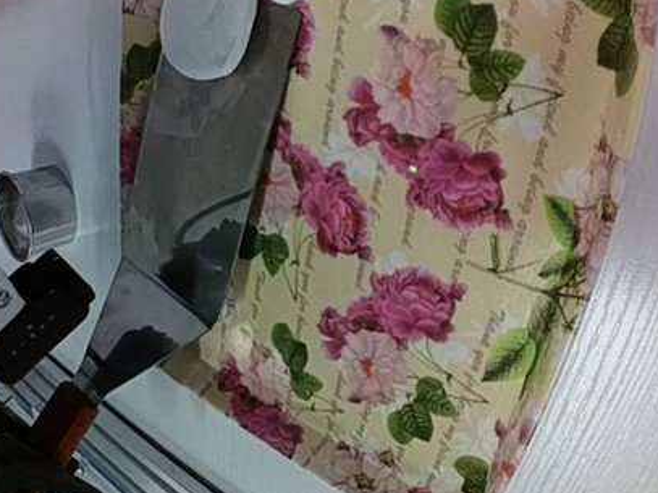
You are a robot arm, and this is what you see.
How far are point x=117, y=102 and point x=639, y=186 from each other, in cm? 24.2 centimeters
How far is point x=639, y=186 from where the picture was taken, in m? 0.143 meters
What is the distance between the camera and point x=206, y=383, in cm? 28.0 centimeters
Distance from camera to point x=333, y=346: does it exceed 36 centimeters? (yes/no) No
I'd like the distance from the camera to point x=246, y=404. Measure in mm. 264 millimeters
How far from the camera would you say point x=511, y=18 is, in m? 0.149 meters
